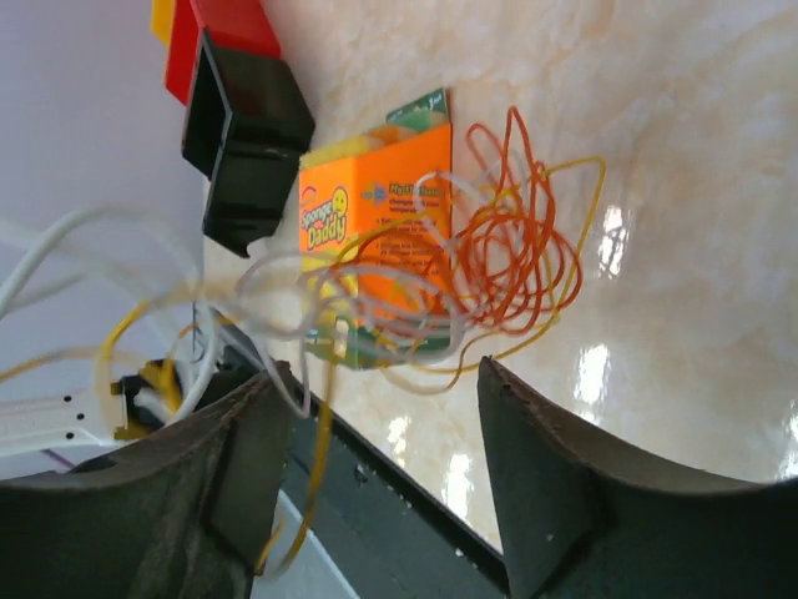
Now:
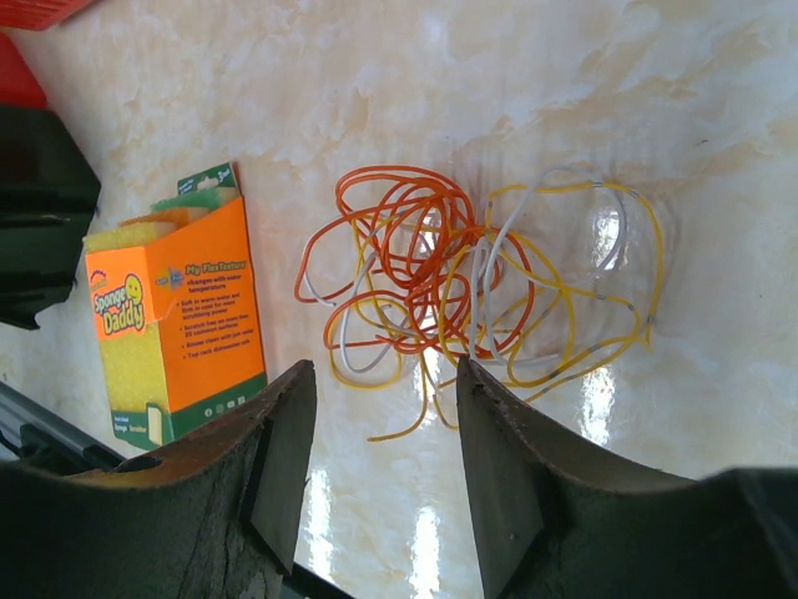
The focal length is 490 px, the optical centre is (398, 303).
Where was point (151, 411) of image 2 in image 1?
[339, 324]
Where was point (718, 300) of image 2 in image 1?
out of view
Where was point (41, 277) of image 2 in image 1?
[257, 209]
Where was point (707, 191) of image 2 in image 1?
out of view
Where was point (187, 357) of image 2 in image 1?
[379, 275]
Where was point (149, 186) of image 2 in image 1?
[358, 122]
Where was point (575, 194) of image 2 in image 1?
out of view
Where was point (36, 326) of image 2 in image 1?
[247, 255]
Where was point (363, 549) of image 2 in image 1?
hidden
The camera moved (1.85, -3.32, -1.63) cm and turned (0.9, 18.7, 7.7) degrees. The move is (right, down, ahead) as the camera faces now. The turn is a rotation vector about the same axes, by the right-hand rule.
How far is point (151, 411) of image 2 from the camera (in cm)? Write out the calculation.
In image 1: (339, 324)
Lens distortion: small
Corrected for the turn = (339, 324) rotated by (-0.9, -18.7, -7.7) degrees = (168, 354)
Disparity in y = 354 - 411 = -57 px
Pixels from centre = 354 - 303 = 51 px
Depth = (focal length * move down - pixels from centre * move ahead) / disparity = (490 * (-3.32) - 51 * (-1.63)) / (-57) = (-1626.8 - (-83.13)) / (-57) = -1543.67 / (-57) = 27.1 cm
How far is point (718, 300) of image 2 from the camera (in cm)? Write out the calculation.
In image 1: out of view, so can't triangulate
Depth by eye ≈ 16.4 cm
